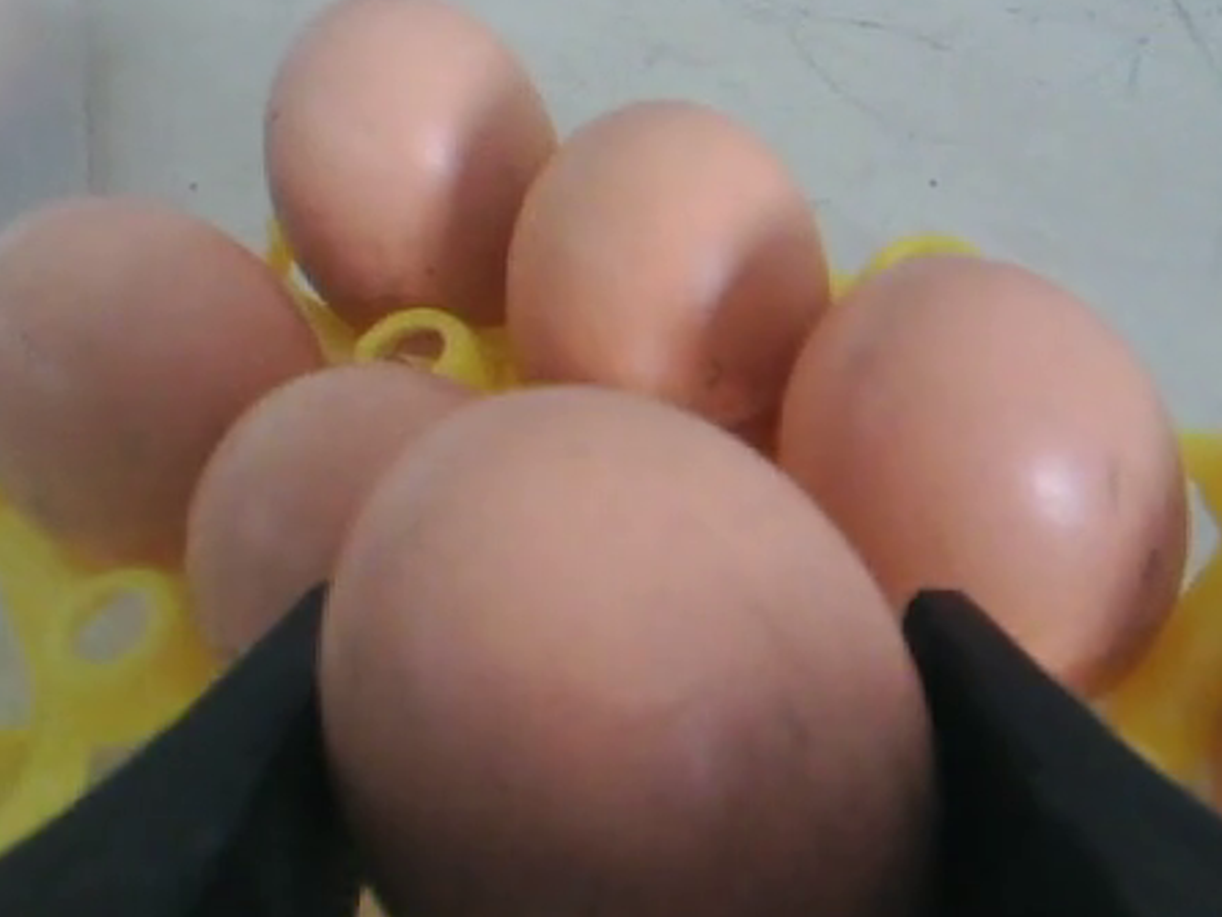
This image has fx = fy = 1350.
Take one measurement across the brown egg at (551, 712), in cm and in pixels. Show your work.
Real size ≈ 4.0 cm
Edges: (325, 712), (924, 712)
Size in the image = 924 − 325 = 599 px
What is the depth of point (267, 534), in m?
0.129
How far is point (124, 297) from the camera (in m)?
0.159
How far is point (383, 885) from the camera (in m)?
0.090
